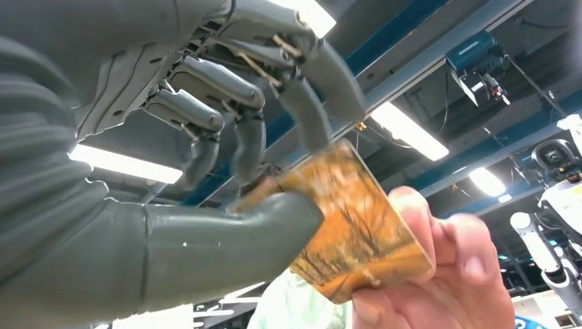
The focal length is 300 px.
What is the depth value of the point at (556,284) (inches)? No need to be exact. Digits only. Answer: 53
